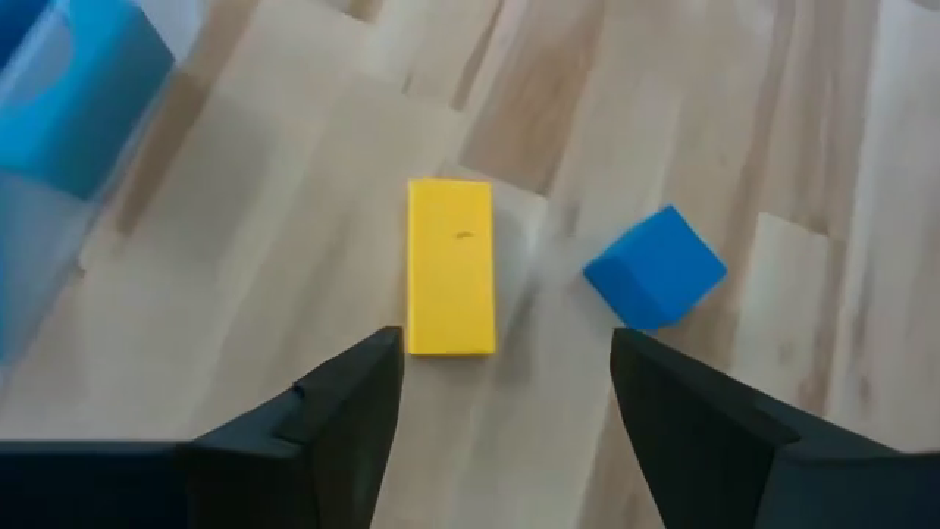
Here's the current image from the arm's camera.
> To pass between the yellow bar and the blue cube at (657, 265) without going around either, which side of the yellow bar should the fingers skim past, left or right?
right
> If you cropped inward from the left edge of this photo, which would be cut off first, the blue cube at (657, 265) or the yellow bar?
the yellow bar
